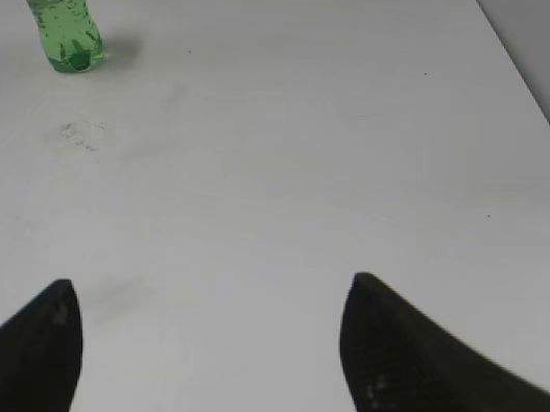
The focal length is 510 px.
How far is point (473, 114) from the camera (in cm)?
46.8
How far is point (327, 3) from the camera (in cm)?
57.9
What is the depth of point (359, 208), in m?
0.415
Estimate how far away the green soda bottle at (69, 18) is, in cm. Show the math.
True size ≈ 5.0 cm
Edge pixels: (40, 30), (88, 11)
Size in pixels = √((88 − 40)² + (30 − 11)²) = 52 px
Depth = focal length × true size ÷ size in pixels = 510 × 5.0 ÷ 52 = 49.0 cm
